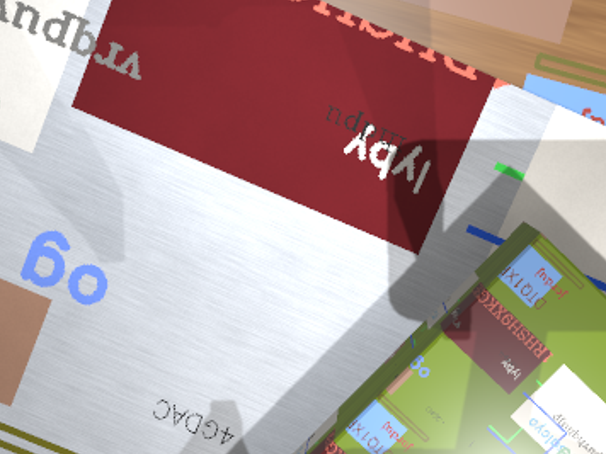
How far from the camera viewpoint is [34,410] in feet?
0.859

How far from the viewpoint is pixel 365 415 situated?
8.78 inches

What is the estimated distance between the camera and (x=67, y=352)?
258 mm

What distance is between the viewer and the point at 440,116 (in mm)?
238

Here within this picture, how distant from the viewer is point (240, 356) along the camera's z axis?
0.253 metres

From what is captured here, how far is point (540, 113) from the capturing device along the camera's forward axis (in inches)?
9.27

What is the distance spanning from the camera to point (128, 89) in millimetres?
246

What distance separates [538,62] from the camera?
0.234 meters

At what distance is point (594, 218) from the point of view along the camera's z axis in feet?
0.780
